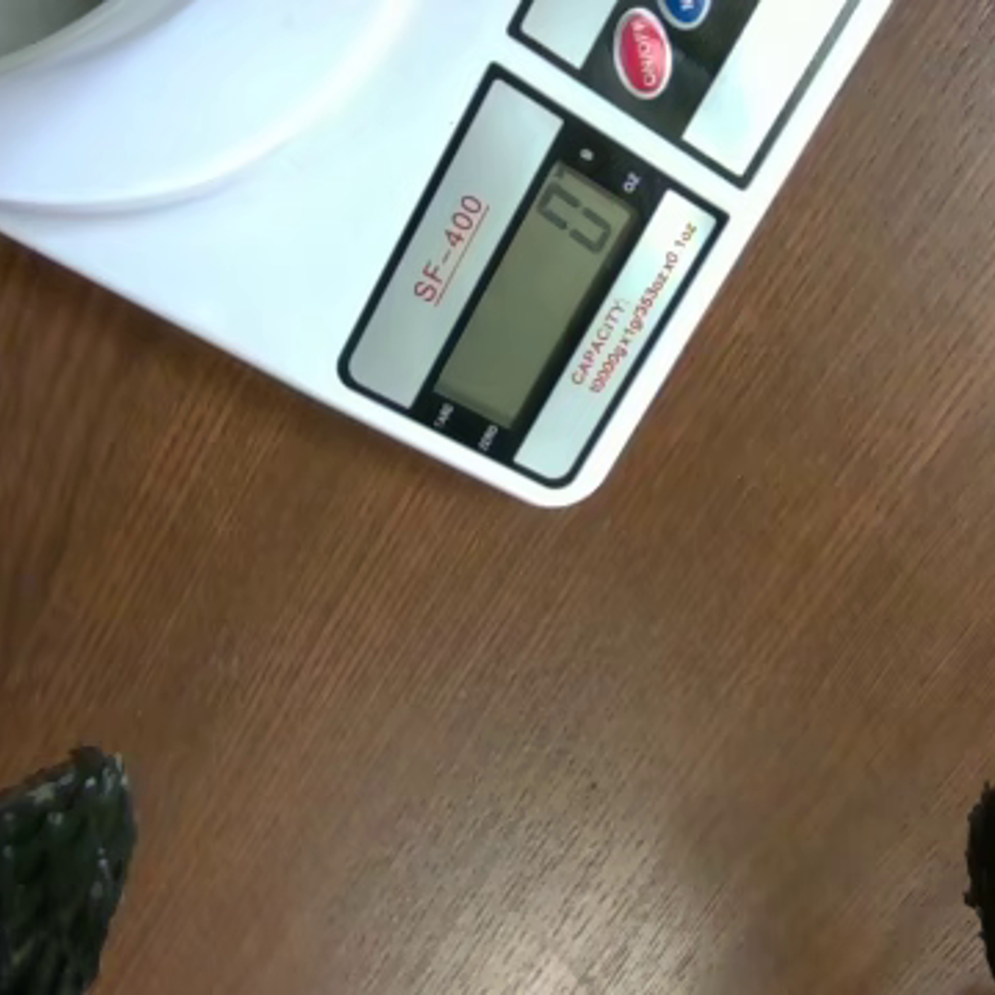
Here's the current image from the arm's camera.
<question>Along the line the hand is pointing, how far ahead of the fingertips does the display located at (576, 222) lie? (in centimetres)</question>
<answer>11.5 centimetres</answer>
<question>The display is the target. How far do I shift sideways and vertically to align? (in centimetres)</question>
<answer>0.2 centimetres right, 4.3 centimetres up</answer>
